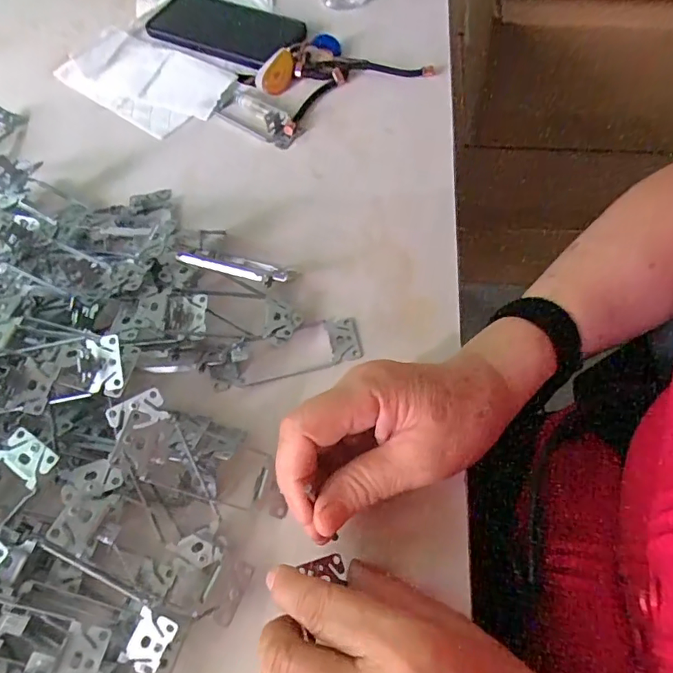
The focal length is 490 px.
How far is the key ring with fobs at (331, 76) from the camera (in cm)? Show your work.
Endpoints: (283, 133), (437, 67)
Actual span ≈ 16.5 cm
Span in the image = sqrt((437 - 283)^2 + (133 - 67)^2) = 168 px
Distance = focal length * actual span / span in the image = 490 * 16.5 / 168 = 48.1 cm
